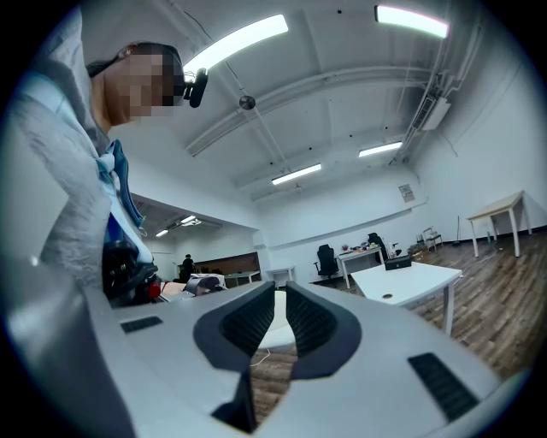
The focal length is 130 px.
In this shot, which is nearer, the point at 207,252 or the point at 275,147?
the point at 275,147

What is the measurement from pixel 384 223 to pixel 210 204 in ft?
14.71

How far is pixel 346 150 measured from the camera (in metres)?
2.70

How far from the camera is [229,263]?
4.47 metres

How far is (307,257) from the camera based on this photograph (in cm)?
366.1

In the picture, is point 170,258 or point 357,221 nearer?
point 357,221

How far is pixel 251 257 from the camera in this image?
422.7cm

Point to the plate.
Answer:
(272, 335)

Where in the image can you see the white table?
[411,279]

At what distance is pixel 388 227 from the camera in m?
3.02

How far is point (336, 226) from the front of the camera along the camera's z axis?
3483mm

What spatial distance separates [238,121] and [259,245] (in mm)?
3365

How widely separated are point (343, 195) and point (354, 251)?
1613 mm

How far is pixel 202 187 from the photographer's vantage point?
231.5 centimetres

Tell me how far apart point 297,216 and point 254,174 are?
176.5 cm

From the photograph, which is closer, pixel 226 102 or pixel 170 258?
pixel 226 102

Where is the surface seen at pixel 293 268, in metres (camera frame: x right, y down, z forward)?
(0.497, 1.533, 3.719)

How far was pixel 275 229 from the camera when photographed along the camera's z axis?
406.4 cm

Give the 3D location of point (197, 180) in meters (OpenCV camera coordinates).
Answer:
(-1.550, -0.721, 2.219)
